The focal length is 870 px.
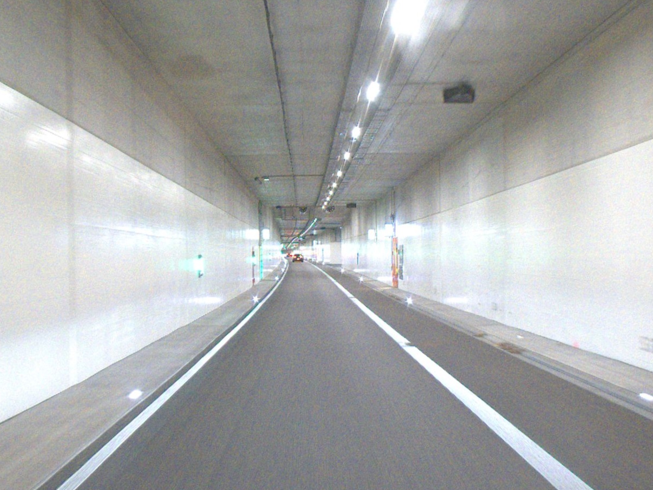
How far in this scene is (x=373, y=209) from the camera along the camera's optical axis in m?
58.8

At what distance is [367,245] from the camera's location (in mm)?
65306

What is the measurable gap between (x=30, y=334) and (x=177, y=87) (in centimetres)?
1041

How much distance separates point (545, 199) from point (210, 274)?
36.1 ft

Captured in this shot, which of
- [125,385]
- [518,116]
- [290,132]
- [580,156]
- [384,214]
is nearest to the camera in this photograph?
[125,385]

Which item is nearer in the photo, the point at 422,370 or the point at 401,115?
the point at 422,370

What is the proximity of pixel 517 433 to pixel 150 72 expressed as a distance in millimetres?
10705

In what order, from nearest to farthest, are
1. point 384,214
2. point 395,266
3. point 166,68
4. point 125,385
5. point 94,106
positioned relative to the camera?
point 125,385, point 94,106, point 166,68, point 395,266, point 384,214

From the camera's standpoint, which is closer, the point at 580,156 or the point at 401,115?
the point at 580,156

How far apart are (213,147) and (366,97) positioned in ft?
27.2

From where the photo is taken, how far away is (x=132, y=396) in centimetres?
954

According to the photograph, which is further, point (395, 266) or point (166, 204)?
point (395, 266)

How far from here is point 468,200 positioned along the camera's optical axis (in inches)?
1005

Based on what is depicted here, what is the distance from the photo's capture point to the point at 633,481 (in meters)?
6.02

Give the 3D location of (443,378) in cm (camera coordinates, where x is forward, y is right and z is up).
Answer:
(1107, 149, -162)

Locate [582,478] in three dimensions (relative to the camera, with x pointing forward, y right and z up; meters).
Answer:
(6.12, 1.80, -1.57)

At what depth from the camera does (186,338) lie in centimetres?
1621

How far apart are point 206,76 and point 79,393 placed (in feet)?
29.4

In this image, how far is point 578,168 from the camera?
49.5ft

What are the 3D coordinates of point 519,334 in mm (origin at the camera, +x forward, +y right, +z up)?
(17152, 3793, -1672)

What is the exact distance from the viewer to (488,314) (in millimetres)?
22754

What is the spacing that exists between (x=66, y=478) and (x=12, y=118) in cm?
378

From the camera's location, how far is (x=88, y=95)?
11328 mm
